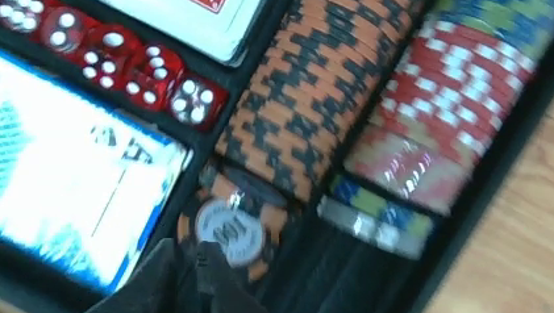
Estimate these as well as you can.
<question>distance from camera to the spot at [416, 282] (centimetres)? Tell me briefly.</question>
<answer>The spot at [416, 282] sits about 21.5 cm away.</answer>
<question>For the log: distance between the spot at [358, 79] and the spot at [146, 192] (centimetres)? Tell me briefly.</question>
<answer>It's about 8.6 cm.</answer>
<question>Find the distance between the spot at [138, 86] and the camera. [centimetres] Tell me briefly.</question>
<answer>21.2 cm.</answer>
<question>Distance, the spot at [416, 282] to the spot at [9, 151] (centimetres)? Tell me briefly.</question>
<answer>Somewhere around 16.0 cm.</answer>
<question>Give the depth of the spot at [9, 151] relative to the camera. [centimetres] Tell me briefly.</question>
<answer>20.4 cm, roughly.</answer>
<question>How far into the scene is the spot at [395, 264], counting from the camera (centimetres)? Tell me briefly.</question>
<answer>I'd say 22.2 cm.</answer>
